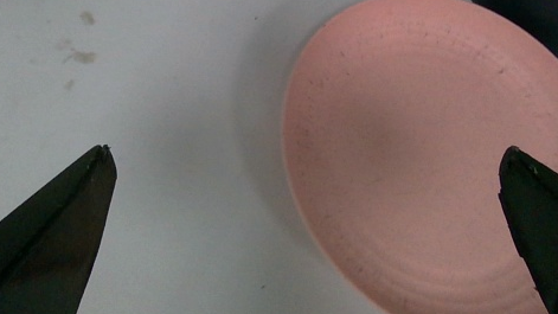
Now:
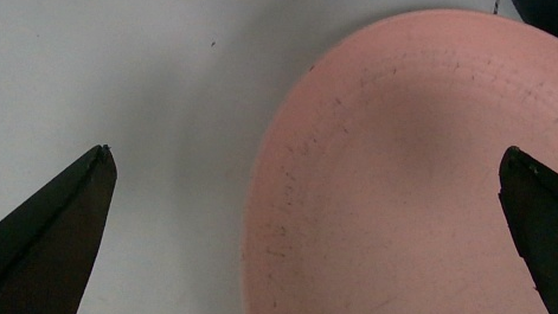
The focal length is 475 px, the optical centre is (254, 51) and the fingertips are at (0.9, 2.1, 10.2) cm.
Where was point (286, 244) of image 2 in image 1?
[309, 140]
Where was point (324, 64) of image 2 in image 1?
[331, 25]
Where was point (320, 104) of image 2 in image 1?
[330, 55]
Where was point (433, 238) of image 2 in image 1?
[409, 143]
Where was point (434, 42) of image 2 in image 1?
[408, 16]
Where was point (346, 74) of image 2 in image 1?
[347, 35]
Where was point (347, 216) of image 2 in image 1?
[350, 127]
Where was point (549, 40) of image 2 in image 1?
[490, 15]
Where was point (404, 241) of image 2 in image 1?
[389, 143]
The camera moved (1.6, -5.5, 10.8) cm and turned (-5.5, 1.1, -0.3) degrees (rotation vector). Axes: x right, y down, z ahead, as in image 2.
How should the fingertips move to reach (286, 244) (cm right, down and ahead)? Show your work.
Same point in image 1: (309, 140)
Lens distortion: small
Without the rotation = (309, 140) rotated by (5.5, -1.1, 0.3) degrees = (299, 94)
Shift in y = 94 - 244 = -150 px
Pixels from centre = 94 - 51 = 43 px
Depth = (focal length * move down - pixels from centre * move ahead) / shift = (475 * (-5.5) - 43 * 10.8) / (-150) = (-2612.5 - 464.4) / (-150) = -3076.9 / (-150) = 20.5 cm
Right of the camera = (x - centre x) * depth / focal length = (286 - 254) * 20.5 / 475 = 1.4 cm
Down from the camera = (y - centre y) * depth / focal length = (244 - 51) * 20.5 / 475 = 8.3 cm
From the fingertips = (right, down, depth) - fingertips = (1.4, 8.3, 20.5) - (0.9, 2.1, 10.2) = (0.5, 6.2, 10.3) cm
Between the fingers? no
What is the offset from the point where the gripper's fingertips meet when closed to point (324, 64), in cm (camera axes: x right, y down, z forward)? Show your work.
Same point in image 1: (331, 25)
Lens distortion: small
Without the rotation = (331, 25) rotated by (5.5, -1.1, 0.3) degrees = (323, -21)
Shift in y = -21 - 64 = -85 px
Pixels from centre = -21 - 51 = -72 px
Depth = (focal length * move down - pixels from centre * move ahead) / shift = (475 * (-5.5) - (-72) * 10.8) / (-85) = (-2612.5 - (-777.6)) / (-85) = -1834.9 / (-85) = 21.6 cm
Right of the camera = (x - centre x) * depth / focal length = (324 - 254) * 21.6 / 475 = 3.2 cm
Down from the camera = (y - centre y) * depth / focal length = (64 - 51) * 21.6 / 475 = 0.6 cm
From the fingertips = (right, down, depth) - fingertips = (3.2, 0.6, 21.6) - (0.9, 2.1, 10.2) = (2.3, -1.5, 11.4) cm
Between the fingers? no
